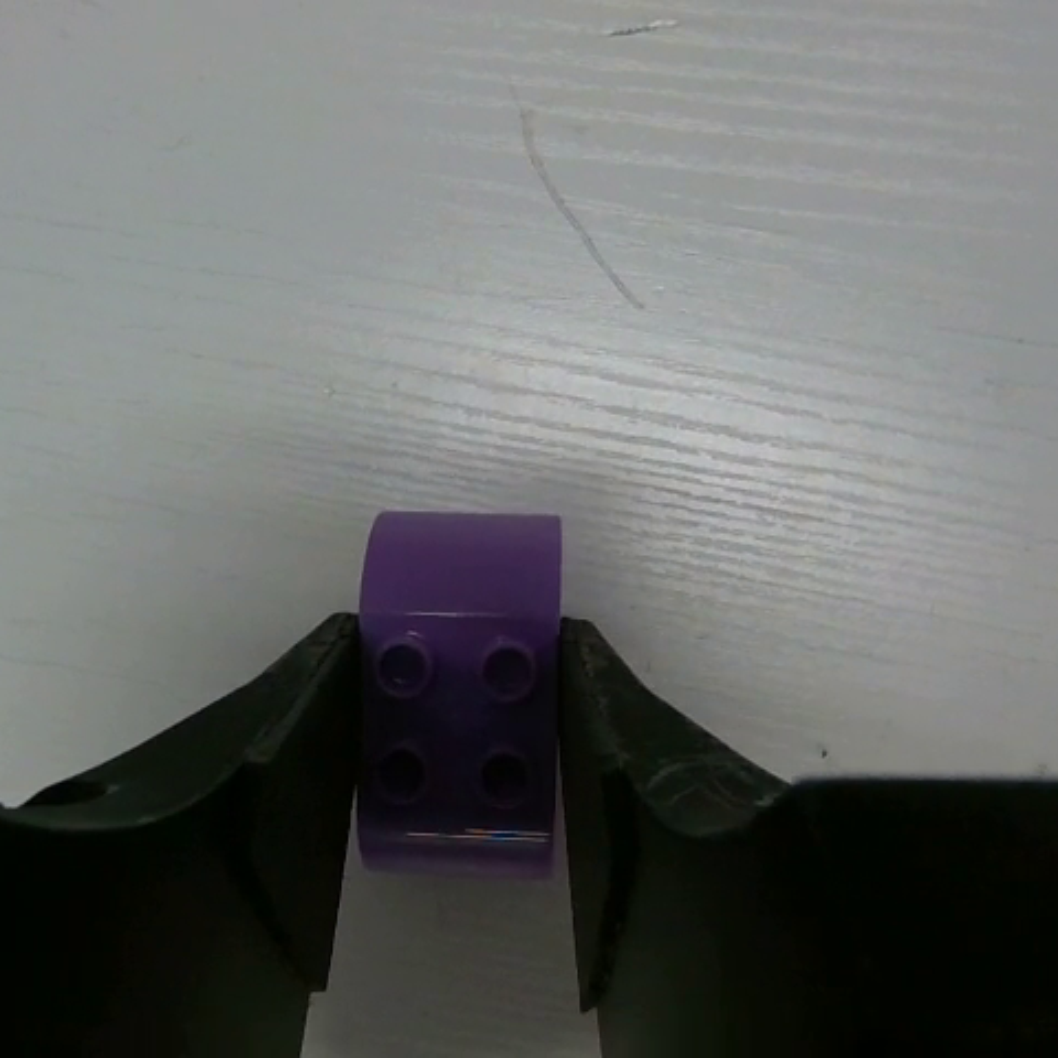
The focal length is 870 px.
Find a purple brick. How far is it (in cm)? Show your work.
Position in the image: (461, 585)
Endpoints: (453, 862), (463, 514)
Size in pixels = √((463 − 453)² + (862 − 514)²) = 348 px
True size ≈ 5.3 cm
Depth = focal length × true size ÷ size in pixels = 870 × 5.3 ÷ 348 = 13.2 cm
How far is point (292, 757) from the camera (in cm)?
9.2
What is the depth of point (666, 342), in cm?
14.9
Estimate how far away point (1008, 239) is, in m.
0.145
